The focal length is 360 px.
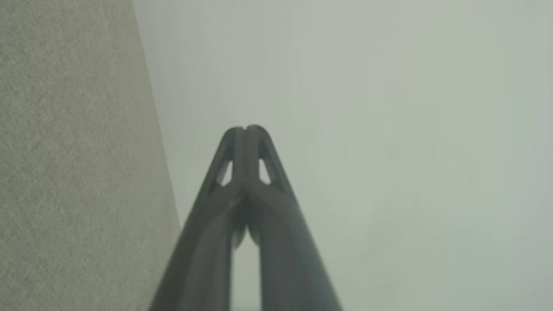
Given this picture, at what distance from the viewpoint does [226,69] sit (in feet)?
2.117

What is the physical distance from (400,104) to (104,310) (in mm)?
605

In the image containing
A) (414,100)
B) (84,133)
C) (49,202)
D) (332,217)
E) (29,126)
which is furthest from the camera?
(332,217)

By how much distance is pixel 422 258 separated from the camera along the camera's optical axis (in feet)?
3.361

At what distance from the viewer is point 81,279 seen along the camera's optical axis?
0.260 meters

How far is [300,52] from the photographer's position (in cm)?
62.7

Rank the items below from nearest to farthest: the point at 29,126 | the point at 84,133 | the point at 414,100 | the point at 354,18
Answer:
the point at 29,126, the point at 84,133, the point at 354,18, the point at 414,100

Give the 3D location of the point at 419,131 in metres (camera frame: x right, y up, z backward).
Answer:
(0.295, 0.050, -0.752)

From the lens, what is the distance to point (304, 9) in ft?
1.882

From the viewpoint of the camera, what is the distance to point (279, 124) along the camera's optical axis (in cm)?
73.2

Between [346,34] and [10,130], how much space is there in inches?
21.20

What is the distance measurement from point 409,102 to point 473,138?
6.97 inches

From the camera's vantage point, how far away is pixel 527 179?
83.8cm

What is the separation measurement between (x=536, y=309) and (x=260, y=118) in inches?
41.45

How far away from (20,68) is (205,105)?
52.0 cm

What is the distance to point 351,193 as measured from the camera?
2.860ft

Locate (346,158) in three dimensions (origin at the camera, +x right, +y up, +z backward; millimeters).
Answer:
(152, -5, -797)

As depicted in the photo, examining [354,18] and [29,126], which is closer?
[29,126]

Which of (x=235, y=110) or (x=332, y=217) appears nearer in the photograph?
(x=235, y=110)

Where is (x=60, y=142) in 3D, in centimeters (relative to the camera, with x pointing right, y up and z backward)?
(-13.8, 0.8, -22.1)

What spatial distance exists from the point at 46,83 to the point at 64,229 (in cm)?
9.6

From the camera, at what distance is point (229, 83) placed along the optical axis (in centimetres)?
66.5

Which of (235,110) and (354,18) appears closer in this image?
(354,18)
